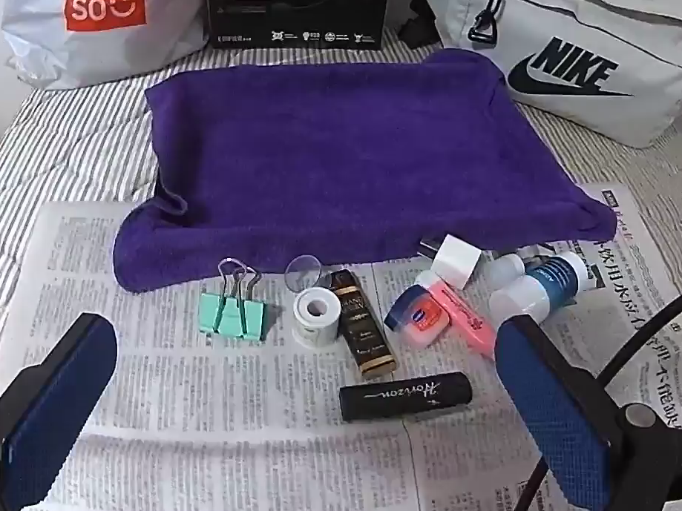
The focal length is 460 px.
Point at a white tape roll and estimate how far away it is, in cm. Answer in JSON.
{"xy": [315, 310], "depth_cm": 27.6}
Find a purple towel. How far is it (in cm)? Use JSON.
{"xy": [335, 163], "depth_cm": 39.0}
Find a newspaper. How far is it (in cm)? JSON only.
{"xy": [216, 498], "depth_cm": 20.2}
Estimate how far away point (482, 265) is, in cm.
32.5
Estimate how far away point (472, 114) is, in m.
0.446
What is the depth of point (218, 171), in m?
0.378
